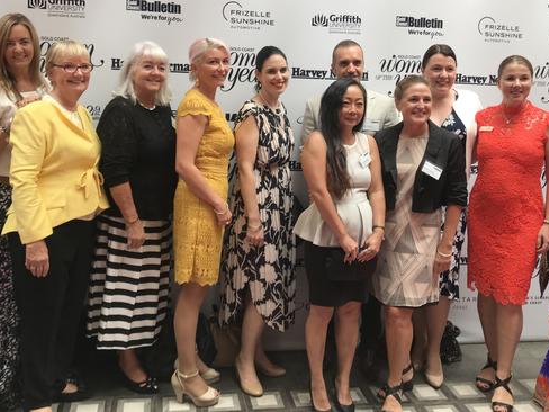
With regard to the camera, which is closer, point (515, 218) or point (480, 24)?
point (515, 218)

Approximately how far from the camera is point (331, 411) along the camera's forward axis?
2600 millimetres

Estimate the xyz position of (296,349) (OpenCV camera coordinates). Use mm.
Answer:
(140, 912, 3414)

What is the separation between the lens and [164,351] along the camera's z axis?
9.33ft

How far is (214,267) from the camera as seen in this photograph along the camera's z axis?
251 centimetres

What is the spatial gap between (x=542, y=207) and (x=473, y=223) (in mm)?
337

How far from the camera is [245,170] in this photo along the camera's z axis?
8.37ft

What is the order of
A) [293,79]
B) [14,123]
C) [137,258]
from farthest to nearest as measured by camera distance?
[293,79] > [137,258] > [14,123]

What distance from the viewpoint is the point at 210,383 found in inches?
114

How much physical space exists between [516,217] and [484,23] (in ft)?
4.73

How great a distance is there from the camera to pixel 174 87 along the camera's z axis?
3.09 m

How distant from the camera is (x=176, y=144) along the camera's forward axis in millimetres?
2497

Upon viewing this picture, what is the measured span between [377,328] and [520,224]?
992 mm

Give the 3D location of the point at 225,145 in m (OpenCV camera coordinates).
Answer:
(-0.23, -0.28, 2.49)

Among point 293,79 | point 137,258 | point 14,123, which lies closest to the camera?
point 14,123

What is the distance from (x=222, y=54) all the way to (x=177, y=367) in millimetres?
1538

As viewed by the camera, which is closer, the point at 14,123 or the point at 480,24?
the point at 14,123

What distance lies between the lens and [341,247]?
2.37 meters

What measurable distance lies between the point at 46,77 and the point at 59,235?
728 mm

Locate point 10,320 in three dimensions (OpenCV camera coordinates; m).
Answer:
(-1.21, 0.52, 2.46)

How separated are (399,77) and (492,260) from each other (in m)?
1.28

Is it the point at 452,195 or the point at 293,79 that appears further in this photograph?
the point at 293,79

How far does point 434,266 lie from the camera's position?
253 centimetres
